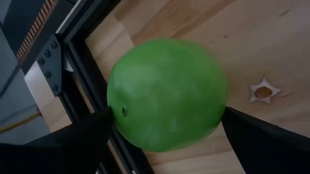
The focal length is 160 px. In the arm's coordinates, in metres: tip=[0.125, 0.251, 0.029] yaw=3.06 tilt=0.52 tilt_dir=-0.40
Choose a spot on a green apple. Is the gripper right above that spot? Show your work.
Green apple: at (166, 94)
Where the gripper would land: (170, 115)
Gap right in the picture: about 0.005 m, ignoring height (the point only appears left of the landing spot because of the viewpoint)
Gap up in the picture: about 0.020 m
Picture right, in the arm's axes = (cos(yaw), sin(yaw)) = (cos(3.06), sin(3.06)) = (-0.997, 0.082)
Picture up, in the arm's axes = (-sin(yaw), cos(yaw)) = (-0.082, -0.997)
Move = gap right * picture right + gap up * picture up = 0.005 * (-0.997, 0.082) + 0.020 * (-0.082, -0.997) = (-0.007, -0.020) m
Goal = tip + move = (0.125, 0.251) + (-0.007, -0.020) = (0.118, 0.231) m
Length of the move = sqrt((-0.007)^2 + (-0.020)^2) = 0.021 m
Lined up (within 0.02 m)? 0.021 >= 0.02, so no
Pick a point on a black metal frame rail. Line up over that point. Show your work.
Black metal frame rail: at (85, 71)
Where the gripper would land: (170, 115)
Gap right in the picture: about -0.126 m
Gap up in the picture: about 0.023 m
Picture right, in the arm's axes = (cos(yaw), sin(yaw)) = (cos(3.06), sin(3.06)) = (-0.997, 0.082)
Picture up, in the arm's axes = (-sin(yaw), cos(yaw)) = (-0.082, -0.997)
Move = gap right * picture right + gap up * picture up = -0.126 * (-0.997, 0.082) + 0.023 * (-0.082, -0.997) = (0.124, -0.033) m
Goal = tip + move = (0.125, 0.251) + (0.124, -0.033) = (0.249, 0.218) m
Length of the move = sqrt(0.124^2 + (-0.033)^2) = 0.128 m
Already lined up (within 0.02 m)? 0.128 >= 0.02, so no
